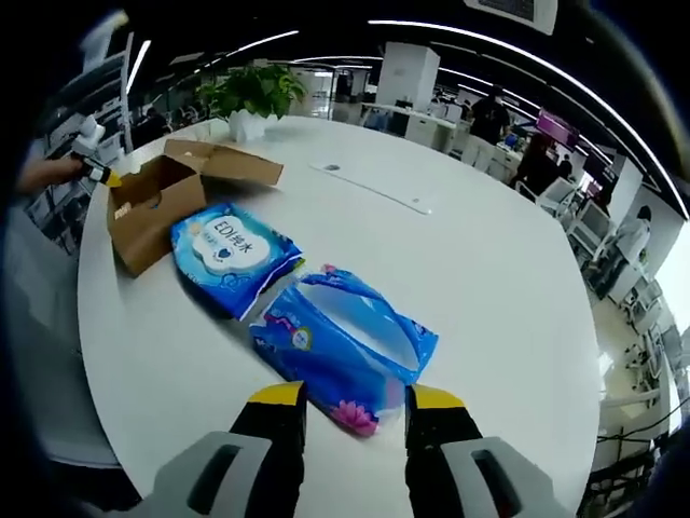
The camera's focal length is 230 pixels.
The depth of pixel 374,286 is 26cm.
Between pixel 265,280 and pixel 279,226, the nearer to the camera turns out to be pixel 265,280.
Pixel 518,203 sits 60cm from the camera.
